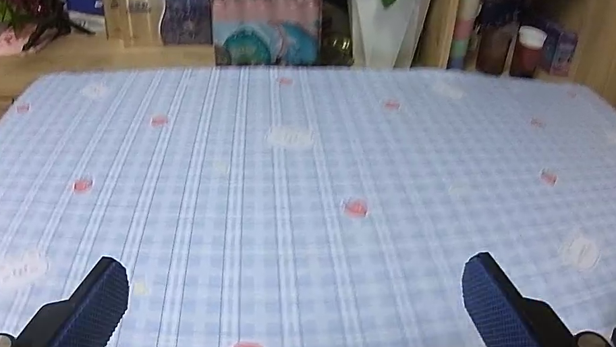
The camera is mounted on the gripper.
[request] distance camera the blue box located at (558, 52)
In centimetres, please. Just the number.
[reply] 85.2
